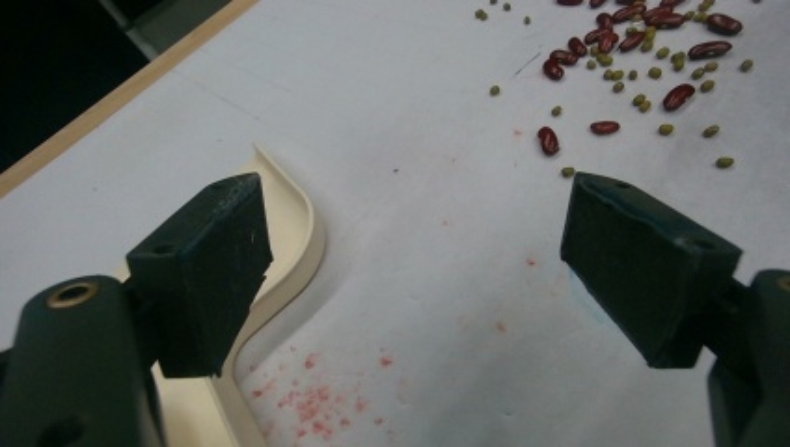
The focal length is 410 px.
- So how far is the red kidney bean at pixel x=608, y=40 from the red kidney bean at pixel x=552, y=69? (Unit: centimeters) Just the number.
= 3.3
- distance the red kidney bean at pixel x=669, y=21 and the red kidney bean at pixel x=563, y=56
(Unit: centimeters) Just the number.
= 5.4
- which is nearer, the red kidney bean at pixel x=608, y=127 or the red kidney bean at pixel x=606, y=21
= red kidney bean at pixel x=608, y=127
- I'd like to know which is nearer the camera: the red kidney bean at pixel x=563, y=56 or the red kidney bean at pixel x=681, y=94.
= red kidney bean at pixel x=681, y=94
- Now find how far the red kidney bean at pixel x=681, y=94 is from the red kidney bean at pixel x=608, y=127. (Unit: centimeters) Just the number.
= 3.5
